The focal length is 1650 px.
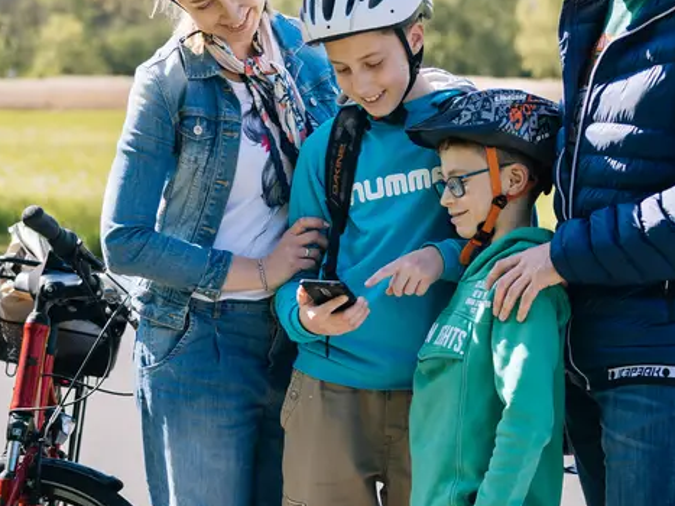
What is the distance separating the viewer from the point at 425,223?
357cm

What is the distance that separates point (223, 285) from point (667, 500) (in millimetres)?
1083

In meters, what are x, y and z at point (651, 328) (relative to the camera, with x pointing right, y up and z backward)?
(0.59, -0.14, -3.14)

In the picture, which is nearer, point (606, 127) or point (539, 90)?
point (606, 127)

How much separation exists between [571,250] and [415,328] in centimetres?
55

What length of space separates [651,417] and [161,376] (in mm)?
1197

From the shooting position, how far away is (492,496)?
128 inches

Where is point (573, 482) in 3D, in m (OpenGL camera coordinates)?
(1.09, -1.07, -7.72)

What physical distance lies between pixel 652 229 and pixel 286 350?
3.54 feet

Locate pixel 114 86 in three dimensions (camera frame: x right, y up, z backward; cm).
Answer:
(-1006, 753, -7470)

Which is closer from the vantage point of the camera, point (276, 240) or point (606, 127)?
point (606, 127)

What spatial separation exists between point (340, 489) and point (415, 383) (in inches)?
13.4

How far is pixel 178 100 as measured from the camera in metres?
3.71

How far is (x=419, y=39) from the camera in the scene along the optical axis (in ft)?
11.6

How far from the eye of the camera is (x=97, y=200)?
2505 centimetres

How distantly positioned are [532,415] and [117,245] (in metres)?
1.02

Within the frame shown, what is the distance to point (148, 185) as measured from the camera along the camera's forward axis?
3.72m

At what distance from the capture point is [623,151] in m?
3.19

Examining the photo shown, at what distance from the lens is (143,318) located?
151 inches

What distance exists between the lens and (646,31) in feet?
10.3
